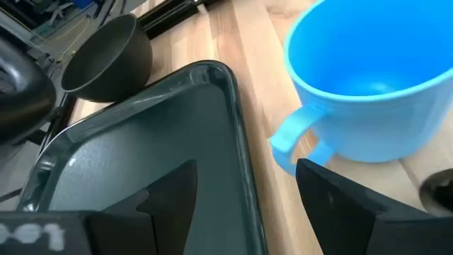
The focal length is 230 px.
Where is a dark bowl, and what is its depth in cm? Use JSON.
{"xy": [107, 71], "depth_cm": 28.3}
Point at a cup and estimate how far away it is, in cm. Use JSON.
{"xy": [369, 48], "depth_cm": 16.1}
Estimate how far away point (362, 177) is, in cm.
16.4
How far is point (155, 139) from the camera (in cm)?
28.5
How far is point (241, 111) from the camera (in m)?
0.221
